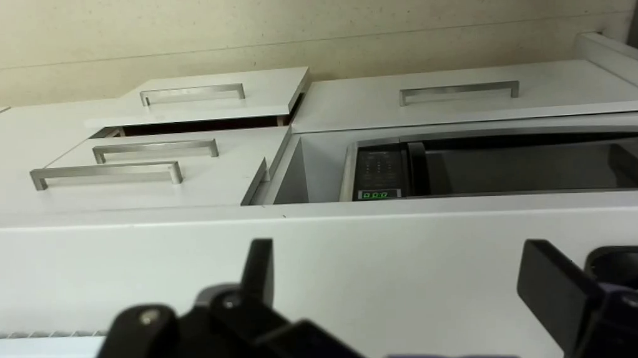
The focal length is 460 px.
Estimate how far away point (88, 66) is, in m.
1.51
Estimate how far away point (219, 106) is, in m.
1.01
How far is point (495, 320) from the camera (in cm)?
61.2
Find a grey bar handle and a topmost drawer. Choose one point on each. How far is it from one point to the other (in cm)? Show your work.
Grey bar handle: pixel (507, 84), depth ≈ 98.6 cm
Topmost drawer: pixel (568, 87), depth ≈ 98.9 cm
Difference across the image ≈ 13.3 cm
Depth difference = 98.9 - 98.6 = 0.3 cm
Total distance = sqrt(difference across the image^2 + depth difference^2) = sqrt(13.3^2 + 0.3^2) = 13.3 cm
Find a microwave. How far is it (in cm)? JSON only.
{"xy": [518, 161], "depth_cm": 81.0}
